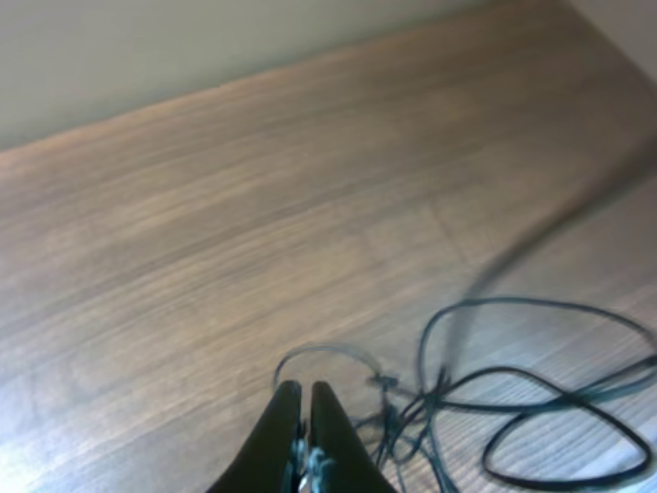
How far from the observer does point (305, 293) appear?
49.2cm

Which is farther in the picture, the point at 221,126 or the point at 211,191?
the point at 221,126

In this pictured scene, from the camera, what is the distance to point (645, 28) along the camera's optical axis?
28.23 inches

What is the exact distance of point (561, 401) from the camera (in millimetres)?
477

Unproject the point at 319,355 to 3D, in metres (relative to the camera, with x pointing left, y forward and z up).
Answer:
(0.010, 0.464, -0.114)

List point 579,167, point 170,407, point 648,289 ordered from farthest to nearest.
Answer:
point 579,167, point 648,289, point 170,407

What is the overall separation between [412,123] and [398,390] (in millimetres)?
364

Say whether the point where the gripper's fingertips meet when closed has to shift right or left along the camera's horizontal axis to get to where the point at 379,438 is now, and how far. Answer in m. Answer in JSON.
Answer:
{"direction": "right", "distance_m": 0.055}

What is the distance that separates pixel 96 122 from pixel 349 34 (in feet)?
1.300

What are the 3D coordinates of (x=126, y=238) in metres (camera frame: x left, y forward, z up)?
(0.229, 0.493, 0.009)

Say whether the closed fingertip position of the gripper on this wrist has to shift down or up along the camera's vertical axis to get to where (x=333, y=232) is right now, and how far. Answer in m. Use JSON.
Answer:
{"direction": "up", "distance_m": 0.051}

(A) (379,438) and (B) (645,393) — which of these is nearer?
(A) (379,438)

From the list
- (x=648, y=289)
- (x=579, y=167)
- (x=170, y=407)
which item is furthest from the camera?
(x=579, y=167)

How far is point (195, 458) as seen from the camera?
40.5 cm

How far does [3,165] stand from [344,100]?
44.4 centimetres

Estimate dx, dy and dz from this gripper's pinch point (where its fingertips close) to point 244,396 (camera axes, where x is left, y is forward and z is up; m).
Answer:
(0.078, 0.340, -0.114)

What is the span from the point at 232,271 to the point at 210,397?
136 millimetres

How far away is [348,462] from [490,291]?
50.0 cm

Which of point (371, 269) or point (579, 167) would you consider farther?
point (579, 167)

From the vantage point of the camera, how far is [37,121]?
53.2 centimetres

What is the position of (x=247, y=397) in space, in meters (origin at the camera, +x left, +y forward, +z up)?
(0.081, 0.436, -0.150)

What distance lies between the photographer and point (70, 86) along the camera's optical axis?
520mm

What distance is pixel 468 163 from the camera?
1.993 ft

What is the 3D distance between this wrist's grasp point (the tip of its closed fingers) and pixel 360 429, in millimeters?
373

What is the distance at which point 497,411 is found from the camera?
463 mm

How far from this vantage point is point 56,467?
0.386 meters

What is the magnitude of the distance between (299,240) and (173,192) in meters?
0.163
